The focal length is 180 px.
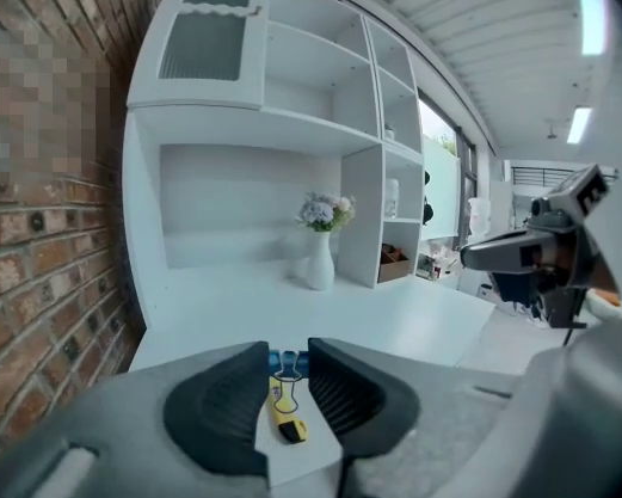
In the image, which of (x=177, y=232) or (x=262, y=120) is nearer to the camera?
(x=262, y=120)

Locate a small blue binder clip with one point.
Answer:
(288, 364)

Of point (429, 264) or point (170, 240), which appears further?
point (429, 264)

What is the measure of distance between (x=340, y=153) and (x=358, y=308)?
577 mm

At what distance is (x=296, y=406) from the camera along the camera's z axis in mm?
203

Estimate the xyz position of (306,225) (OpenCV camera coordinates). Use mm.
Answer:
(-14, -75, 560)

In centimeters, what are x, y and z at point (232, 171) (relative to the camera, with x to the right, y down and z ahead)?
(-29.5, -30.1, 62.0)

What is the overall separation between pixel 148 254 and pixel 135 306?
0.290 meters

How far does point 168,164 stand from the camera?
48.9 cm

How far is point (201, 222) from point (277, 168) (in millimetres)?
378

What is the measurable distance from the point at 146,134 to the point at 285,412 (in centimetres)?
64.1

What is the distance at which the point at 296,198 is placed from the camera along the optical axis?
2.568ft

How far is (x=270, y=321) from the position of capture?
0.413 meters

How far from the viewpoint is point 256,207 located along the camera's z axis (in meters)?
0.699

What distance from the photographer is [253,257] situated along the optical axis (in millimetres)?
729

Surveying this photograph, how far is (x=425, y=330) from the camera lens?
1.285 ft

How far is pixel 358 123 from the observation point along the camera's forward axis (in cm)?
59.2

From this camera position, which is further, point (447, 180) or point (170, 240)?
point (447, 180)
